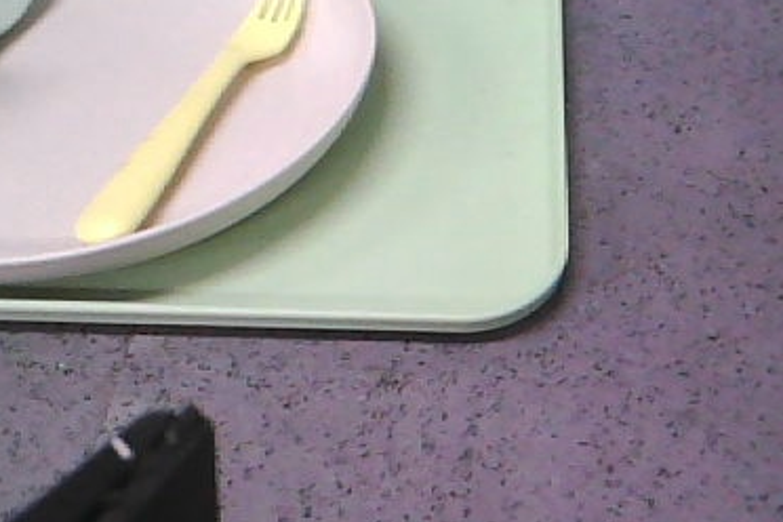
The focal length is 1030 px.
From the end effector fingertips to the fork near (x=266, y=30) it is 357 millimetres.
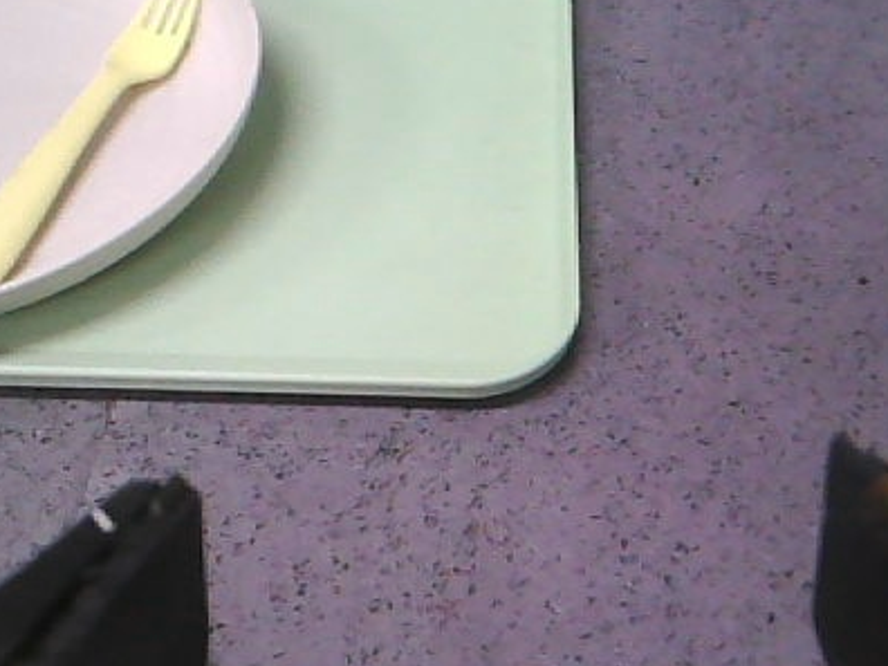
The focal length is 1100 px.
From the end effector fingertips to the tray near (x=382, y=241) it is 266 millimetres.
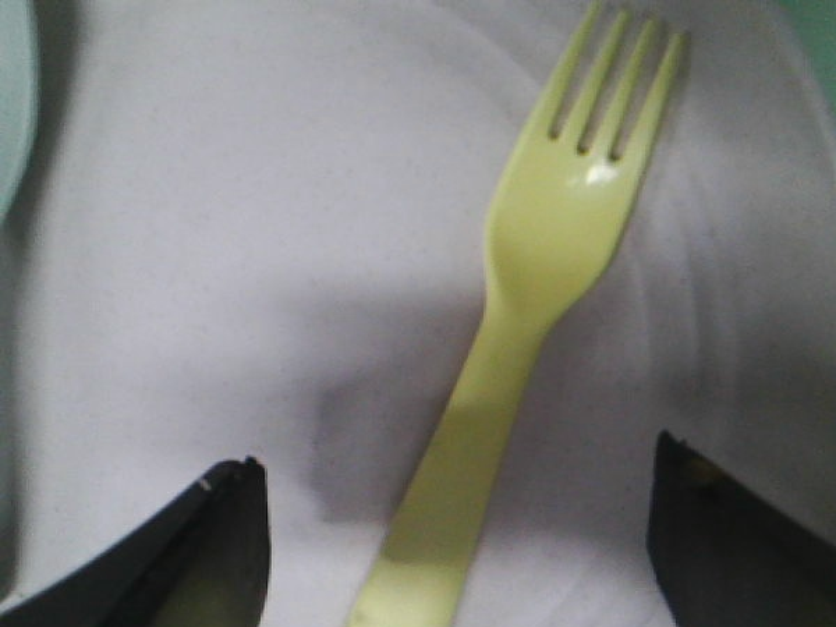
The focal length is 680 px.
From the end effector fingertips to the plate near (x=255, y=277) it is 65 millimetres.
